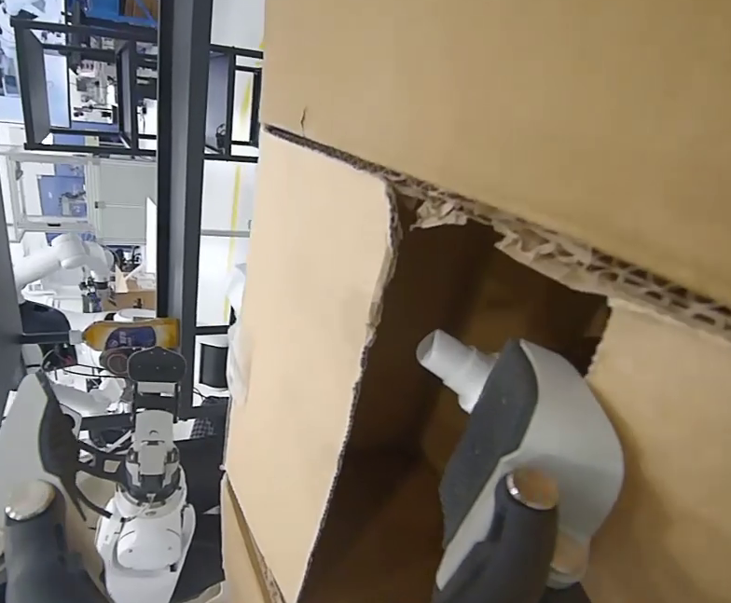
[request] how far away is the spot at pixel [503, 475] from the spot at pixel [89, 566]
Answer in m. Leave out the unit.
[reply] 0.070
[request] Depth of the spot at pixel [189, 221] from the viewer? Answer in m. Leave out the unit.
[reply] 0.679
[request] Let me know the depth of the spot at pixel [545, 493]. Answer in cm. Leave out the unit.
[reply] 7.2
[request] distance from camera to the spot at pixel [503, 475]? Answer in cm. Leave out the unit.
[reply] 7.5
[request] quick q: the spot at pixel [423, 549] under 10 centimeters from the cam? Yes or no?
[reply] No
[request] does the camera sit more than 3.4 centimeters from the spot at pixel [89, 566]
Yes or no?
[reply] Yes
